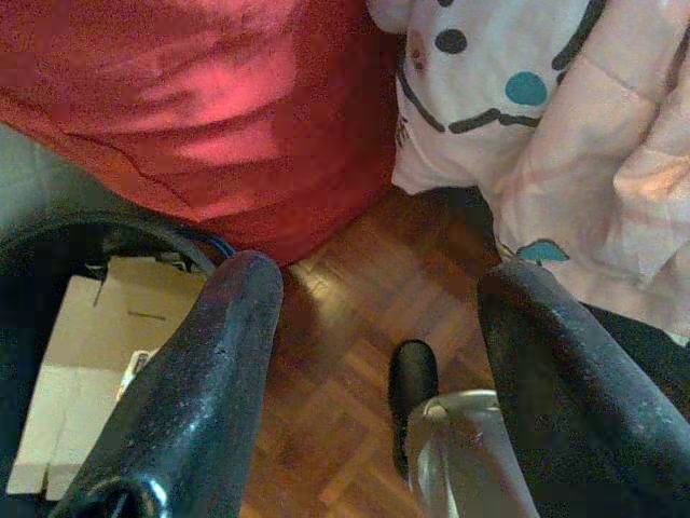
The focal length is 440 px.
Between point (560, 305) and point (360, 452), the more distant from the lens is point (360, 452).
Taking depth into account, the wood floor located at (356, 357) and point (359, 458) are 5 inches apart.
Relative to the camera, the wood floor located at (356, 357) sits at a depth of 25 inches.
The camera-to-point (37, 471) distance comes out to 16 inches.
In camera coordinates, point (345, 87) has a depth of 14 inches.
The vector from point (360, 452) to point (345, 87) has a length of 19 inches.
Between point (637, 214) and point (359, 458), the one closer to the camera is point (637, 214).
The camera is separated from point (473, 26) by 10 inches.
